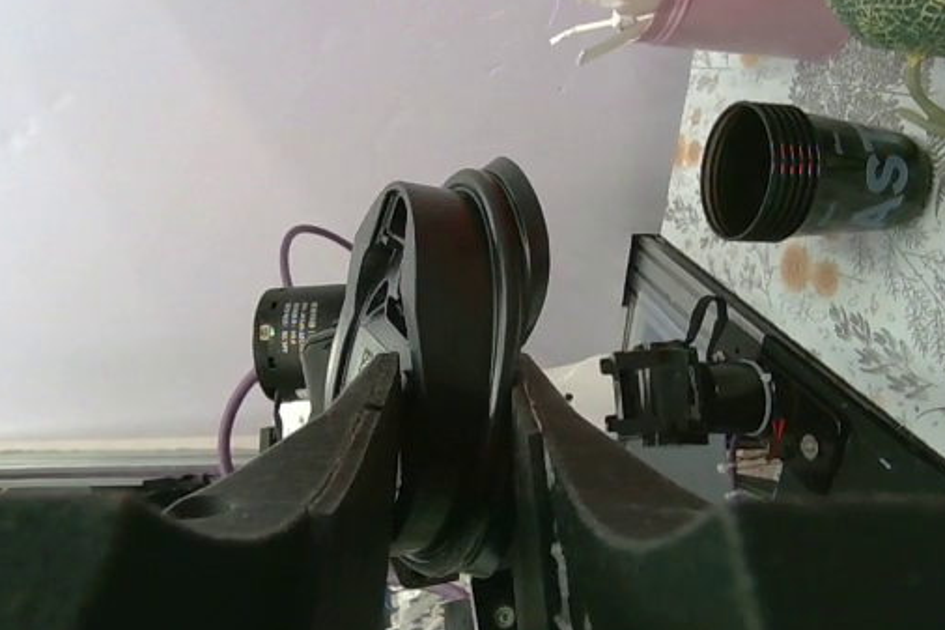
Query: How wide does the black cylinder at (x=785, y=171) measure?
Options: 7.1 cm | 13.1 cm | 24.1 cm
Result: 7.1 cm
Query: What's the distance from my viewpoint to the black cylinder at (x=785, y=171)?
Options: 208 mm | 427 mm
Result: 427 mm
